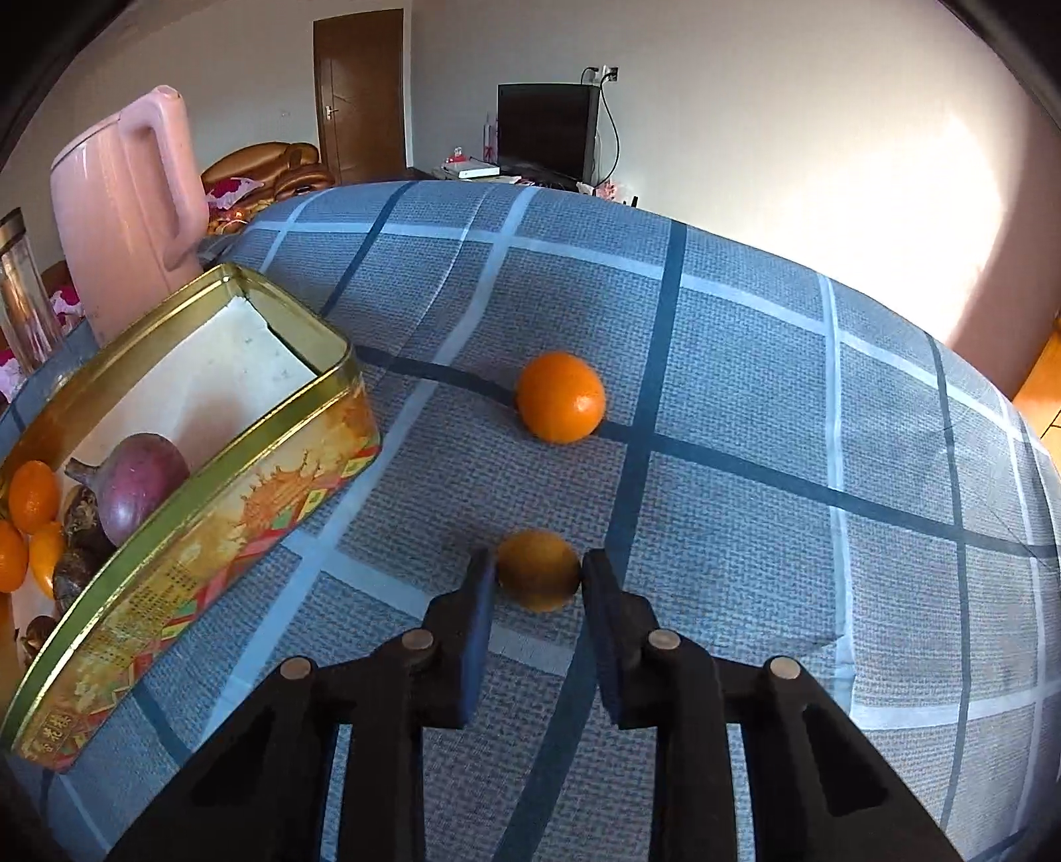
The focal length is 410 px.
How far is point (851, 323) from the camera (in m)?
0.187
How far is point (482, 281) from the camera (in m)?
0.225
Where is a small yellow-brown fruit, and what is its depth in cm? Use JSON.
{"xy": [539, 569], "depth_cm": 11.6}
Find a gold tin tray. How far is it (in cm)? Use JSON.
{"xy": [199, 511], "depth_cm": 9.7}
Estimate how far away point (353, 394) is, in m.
0.138
